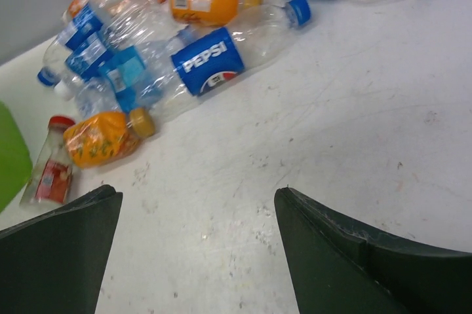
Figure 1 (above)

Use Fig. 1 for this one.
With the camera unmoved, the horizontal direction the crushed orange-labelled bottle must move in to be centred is right.
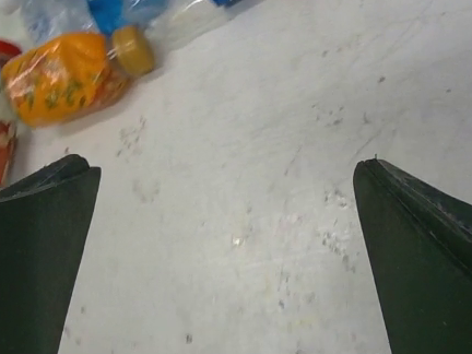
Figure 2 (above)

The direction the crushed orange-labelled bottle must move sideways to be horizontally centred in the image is right.
